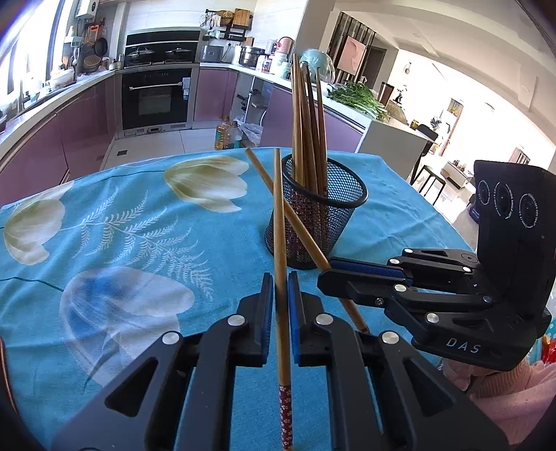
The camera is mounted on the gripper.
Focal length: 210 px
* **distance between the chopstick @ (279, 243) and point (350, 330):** 2.6 inches
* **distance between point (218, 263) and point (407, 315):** 6.9 inches
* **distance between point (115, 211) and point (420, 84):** 228.7 inches
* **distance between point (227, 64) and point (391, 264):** 94.5 inches
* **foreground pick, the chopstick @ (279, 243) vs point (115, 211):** The chopstick @ (279, 243)
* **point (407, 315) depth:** 3.3 inches
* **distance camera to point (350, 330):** 2.8 inches
